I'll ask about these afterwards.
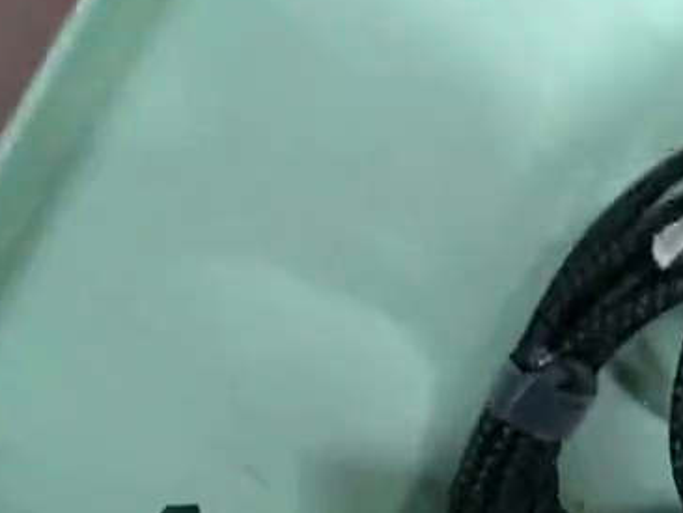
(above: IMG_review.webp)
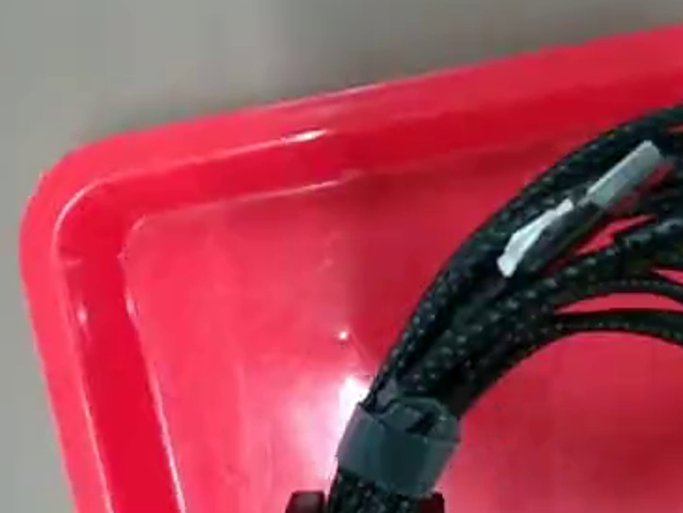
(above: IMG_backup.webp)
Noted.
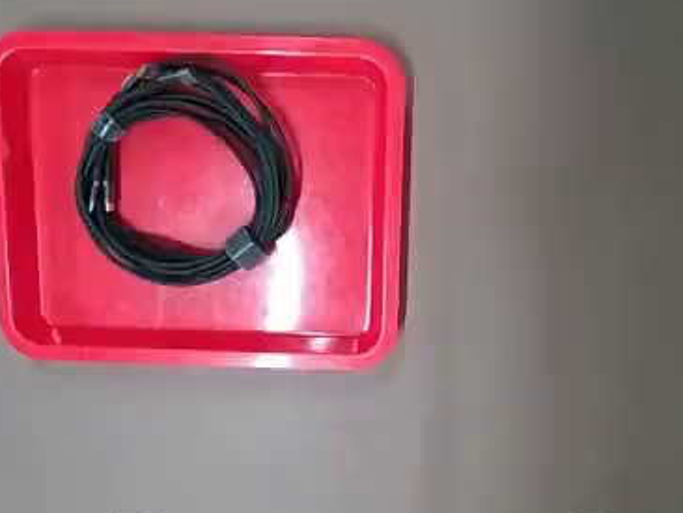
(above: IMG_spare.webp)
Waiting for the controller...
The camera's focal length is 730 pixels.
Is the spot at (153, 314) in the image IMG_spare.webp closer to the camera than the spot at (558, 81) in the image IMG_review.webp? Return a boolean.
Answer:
false
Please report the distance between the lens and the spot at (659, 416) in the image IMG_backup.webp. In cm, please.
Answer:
24.6cm
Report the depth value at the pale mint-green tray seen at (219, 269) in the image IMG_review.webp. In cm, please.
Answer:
17.4cm
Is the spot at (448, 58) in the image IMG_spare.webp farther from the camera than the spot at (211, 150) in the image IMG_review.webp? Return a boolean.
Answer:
true
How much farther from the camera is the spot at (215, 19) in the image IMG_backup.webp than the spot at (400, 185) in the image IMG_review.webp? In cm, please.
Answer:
8.8cm
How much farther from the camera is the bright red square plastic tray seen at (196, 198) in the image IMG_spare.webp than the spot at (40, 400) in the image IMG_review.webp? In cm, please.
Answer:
44.7cm
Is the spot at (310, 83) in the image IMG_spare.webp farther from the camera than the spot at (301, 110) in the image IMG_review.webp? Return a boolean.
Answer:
true
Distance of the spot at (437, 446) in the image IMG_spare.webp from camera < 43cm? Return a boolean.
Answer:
false
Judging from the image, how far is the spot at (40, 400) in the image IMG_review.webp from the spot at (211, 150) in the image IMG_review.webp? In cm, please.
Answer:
7.1cm
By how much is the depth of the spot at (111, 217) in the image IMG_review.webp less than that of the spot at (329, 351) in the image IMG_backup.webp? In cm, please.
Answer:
8.4cm
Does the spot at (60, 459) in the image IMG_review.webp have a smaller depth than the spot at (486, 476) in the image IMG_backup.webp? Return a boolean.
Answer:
true
